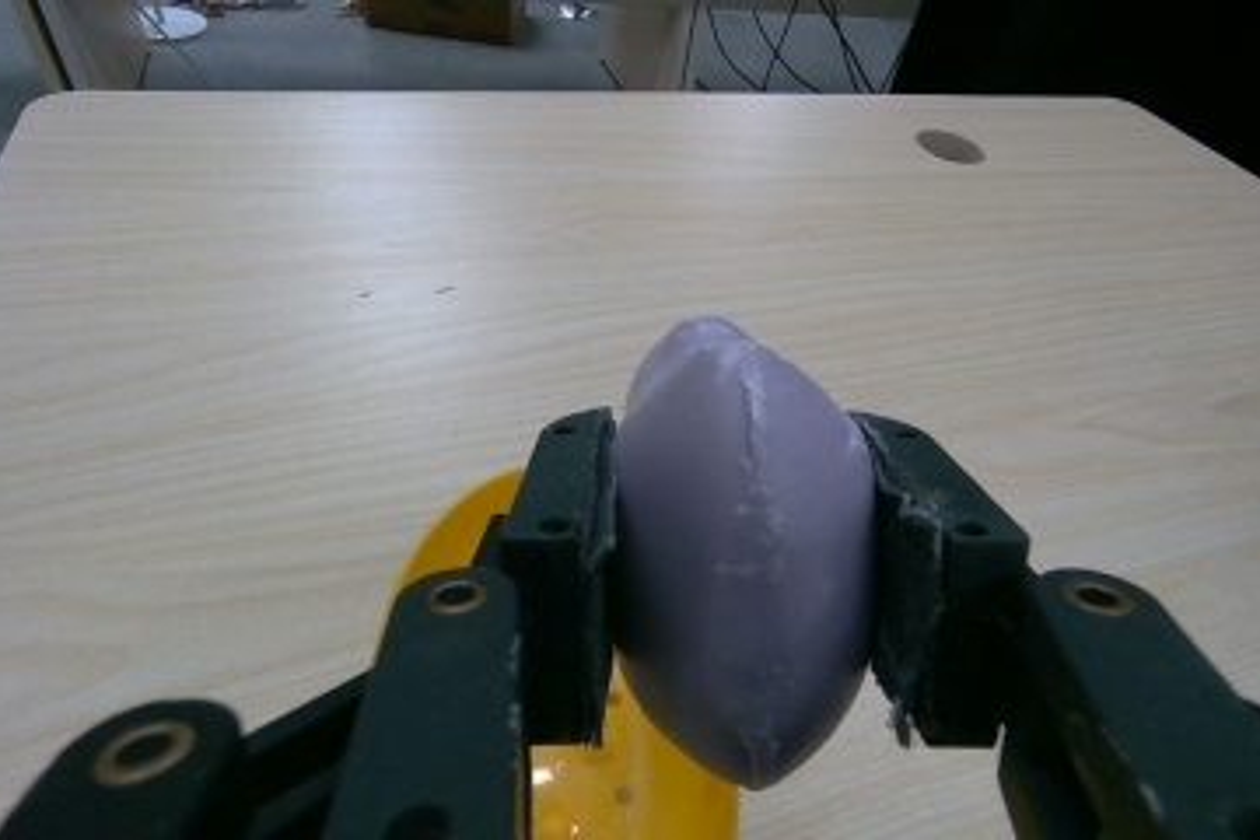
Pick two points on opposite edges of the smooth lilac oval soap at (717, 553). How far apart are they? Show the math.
True span ≈ 2.7 cm
Opposite edges: (624, 553), (869, 553)
Apparent span = 869 - 624 = 245 px
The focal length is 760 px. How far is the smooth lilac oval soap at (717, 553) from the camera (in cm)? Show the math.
Depth = focal length · true span / apparent span = 760 · 2.7 / 245 = 8.4 cm
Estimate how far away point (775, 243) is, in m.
0.413
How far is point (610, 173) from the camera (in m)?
0.441
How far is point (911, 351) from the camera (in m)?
0.361
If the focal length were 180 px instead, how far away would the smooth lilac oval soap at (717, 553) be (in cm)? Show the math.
Depth = focal length · true span / apparent span = 180 · 2.7 / 245 = 2.0 cm
